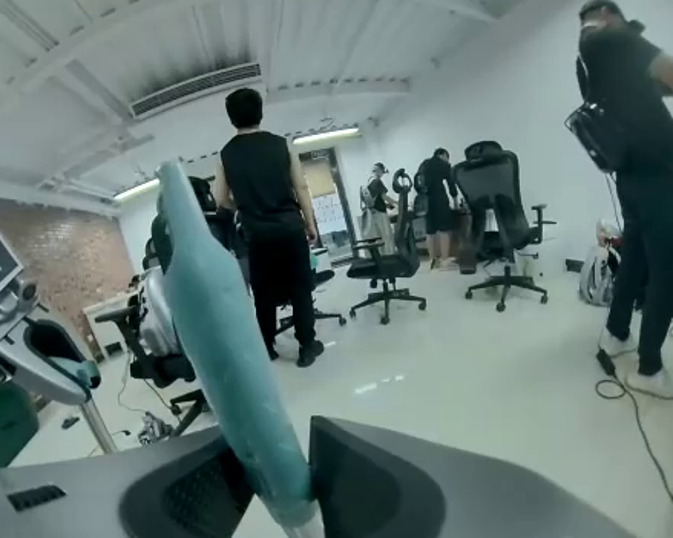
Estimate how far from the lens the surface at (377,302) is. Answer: About 2286 mm
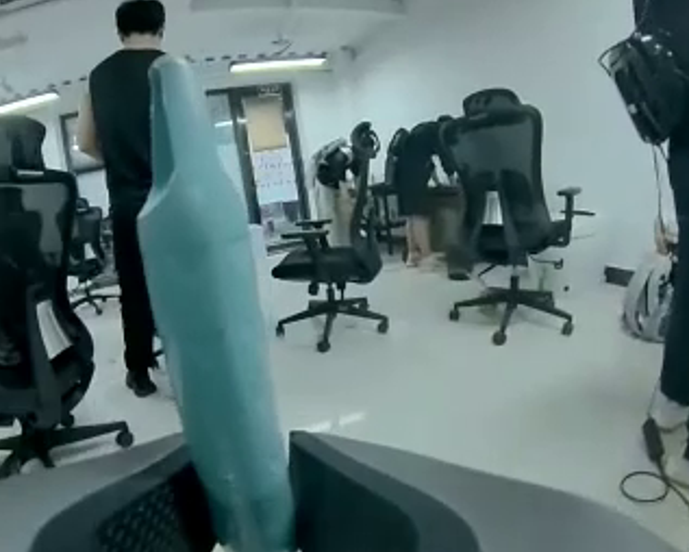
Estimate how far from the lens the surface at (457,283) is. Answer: About 2521 mm
